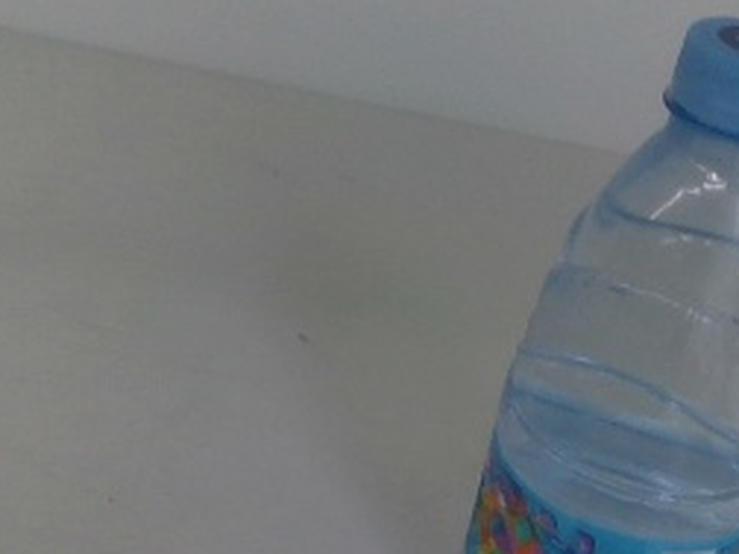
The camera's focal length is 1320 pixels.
[INFO] viewer distance to the surface at (177, 473): 37.1 cm
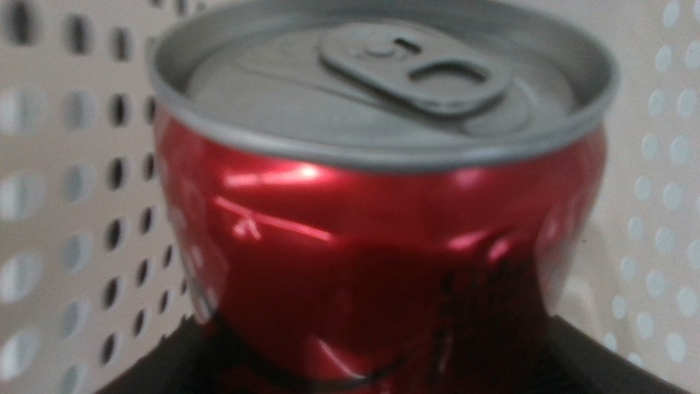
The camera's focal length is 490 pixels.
[INFO] viewer distance to the surface at (211, 130): 19.1 cm
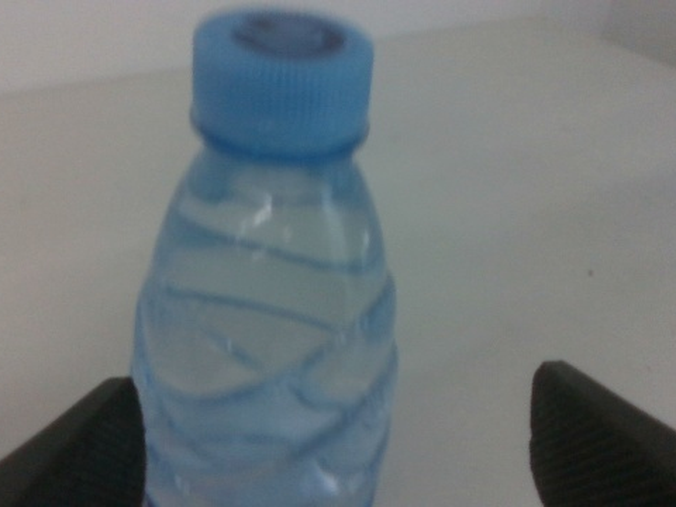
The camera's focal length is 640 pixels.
[INFO] viewer distance to the surface at (486, 324): 31.1 cm
